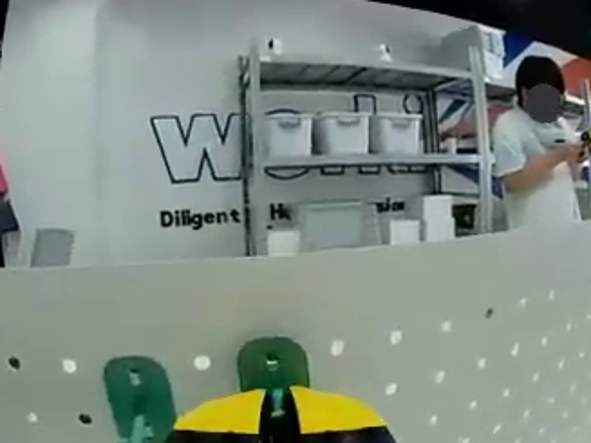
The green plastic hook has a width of 25 millimetres.
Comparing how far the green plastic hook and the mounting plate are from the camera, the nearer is the green plastic hook.
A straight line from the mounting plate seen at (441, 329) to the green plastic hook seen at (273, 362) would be 77 millimetres long.
